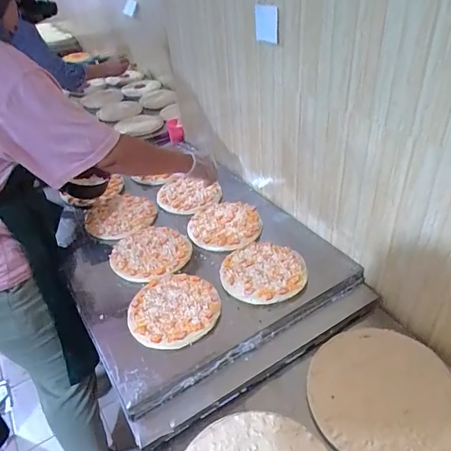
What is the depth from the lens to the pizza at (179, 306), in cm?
88.0
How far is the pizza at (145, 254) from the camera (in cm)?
103.3
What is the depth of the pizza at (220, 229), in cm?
111.0
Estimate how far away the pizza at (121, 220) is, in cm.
117.6
